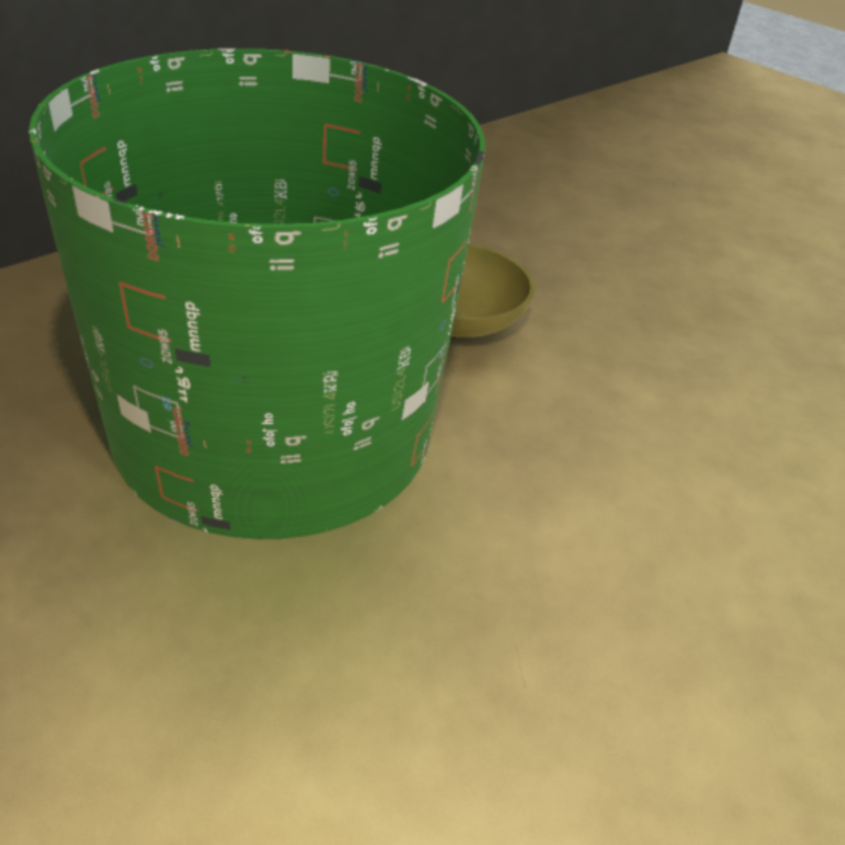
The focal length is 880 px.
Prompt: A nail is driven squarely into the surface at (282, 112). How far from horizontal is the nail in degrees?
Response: about 2°

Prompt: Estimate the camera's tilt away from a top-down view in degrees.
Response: about 50°

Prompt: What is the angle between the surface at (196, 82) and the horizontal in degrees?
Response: about 88°

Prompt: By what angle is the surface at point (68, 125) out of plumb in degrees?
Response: about 2°

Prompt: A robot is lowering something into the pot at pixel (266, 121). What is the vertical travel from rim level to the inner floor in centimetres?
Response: about 16.8 cm

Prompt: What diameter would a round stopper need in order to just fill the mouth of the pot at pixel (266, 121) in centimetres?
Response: about 18.7 cm

